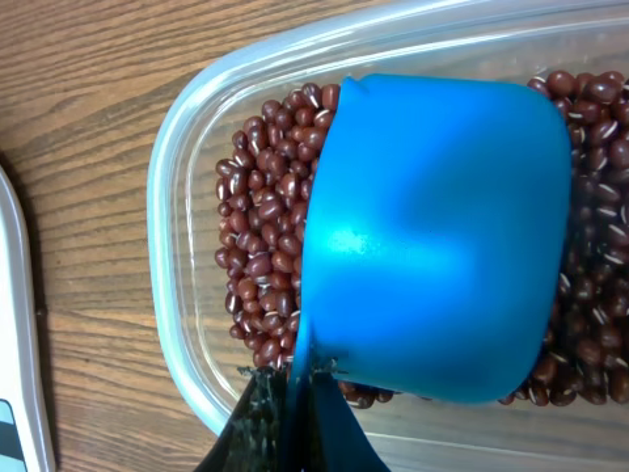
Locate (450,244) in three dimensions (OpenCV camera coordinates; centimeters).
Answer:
(2.5, 0.2, 8.0)

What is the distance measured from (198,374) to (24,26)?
231mm

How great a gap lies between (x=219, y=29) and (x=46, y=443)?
0.250 metres

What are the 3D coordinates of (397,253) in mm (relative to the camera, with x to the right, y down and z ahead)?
(16, 3, 81)

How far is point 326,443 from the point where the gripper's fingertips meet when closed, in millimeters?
35

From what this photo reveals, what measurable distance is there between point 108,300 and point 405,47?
0.194m

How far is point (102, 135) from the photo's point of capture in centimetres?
22.0

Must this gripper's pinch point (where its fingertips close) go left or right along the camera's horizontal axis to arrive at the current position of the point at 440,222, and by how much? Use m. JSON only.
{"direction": "right", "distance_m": 0.027}

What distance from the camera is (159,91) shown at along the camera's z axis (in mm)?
205

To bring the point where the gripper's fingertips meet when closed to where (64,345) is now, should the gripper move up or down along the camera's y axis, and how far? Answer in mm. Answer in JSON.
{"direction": "down", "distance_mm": 29}

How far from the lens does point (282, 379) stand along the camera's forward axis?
0.276 feet

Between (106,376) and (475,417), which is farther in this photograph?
(106,376)

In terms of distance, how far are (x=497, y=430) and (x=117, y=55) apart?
0.244 m

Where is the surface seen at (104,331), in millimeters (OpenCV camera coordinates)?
(-116, 53, 231)

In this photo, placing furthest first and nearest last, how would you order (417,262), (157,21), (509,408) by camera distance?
1. (157,21)
2. (509,408)
3. (417,262)

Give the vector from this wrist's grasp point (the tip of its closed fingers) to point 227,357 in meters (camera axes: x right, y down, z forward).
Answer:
(-0.039, 0.024, 0.109)

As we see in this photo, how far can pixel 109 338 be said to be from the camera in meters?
0.230

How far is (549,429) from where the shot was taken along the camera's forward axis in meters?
0.160

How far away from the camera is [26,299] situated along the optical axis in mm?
234

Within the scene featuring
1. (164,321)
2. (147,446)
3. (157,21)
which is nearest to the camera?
(164,321)

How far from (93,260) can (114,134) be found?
69mm

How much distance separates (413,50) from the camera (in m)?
0.162

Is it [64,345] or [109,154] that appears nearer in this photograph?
[109,154]

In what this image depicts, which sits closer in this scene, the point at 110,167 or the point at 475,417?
the point at 475,417

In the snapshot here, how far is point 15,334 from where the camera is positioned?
22.9 centimetres

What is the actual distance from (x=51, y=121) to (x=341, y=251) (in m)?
0.223

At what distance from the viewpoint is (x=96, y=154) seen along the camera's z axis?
0.223 meters
